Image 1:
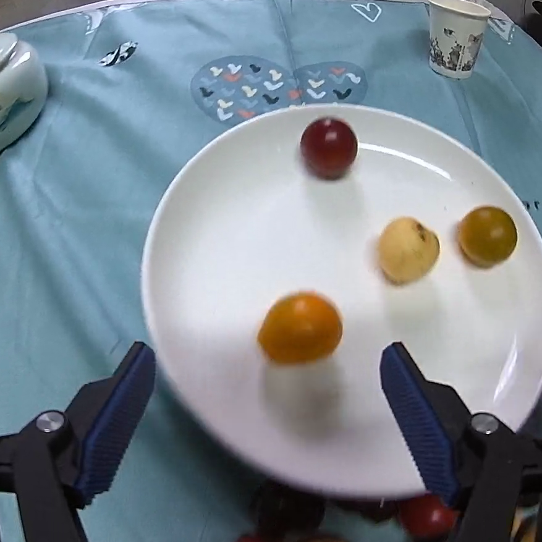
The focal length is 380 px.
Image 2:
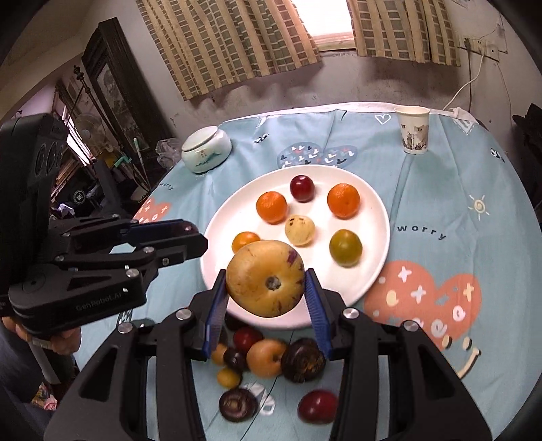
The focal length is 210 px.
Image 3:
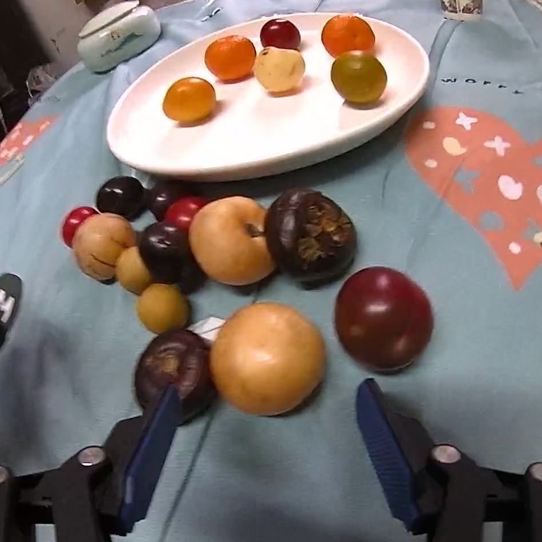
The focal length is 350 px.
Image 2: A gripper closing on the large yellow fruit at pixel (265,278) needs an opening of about 42 mm.
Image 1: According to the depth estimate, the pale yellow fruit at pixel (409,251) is 197 mm from the camera.
